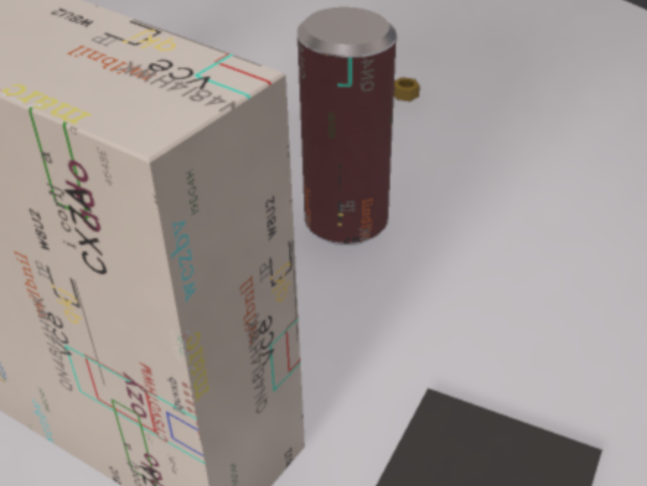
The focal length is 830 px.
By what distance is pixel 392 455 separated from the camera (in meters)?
0.390

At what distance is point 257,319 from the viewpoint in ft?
1.037

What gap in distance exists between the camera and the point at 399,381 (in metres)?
0.431

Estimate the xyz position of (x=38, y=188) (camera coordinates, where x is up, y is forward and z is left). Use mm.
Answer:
(17, 279, 90)

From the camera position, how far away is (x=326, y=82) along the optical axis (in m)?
0.442

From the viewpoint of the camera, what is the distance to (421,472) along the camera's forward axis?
1.255 ft

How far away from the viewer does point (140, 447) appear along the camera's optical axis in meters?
0.350

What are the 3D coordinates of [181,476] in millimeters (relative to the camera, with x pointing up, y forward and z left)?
(-94, 343, 57)

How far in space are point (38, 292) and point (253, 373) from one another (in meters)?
0.084

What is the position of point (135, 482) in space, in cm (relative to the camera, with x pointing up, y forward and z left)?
(-10.5, 37.5, 8.1)

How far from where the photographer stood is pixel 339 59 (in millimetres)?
430

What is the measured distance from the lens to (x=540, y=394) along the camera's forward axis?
16.56 inches

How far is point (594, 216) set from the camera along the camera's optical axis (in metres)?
0.534
